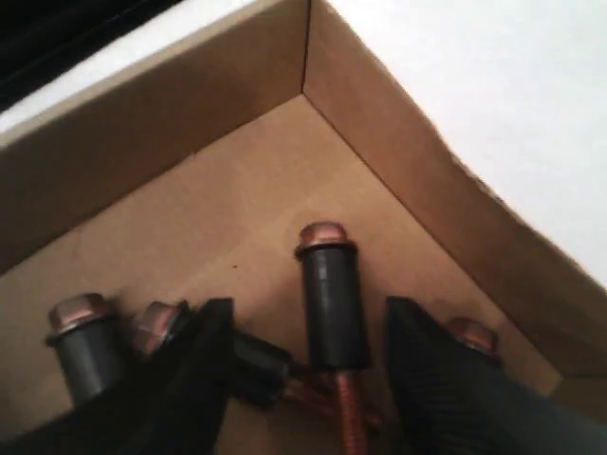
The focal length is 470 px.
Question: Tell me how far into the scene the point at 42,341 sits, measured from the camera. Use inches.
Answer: 5.4 inches

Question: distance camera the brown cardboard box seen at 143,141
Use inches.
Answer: 5.7 inches

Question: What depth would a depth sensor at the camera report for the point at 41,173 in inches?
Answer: 5.1 inches

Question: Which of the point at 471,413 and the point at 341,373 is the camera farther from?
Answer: the point at 341,373

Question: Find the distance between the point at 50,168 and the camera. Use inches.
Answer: 5.1 inches

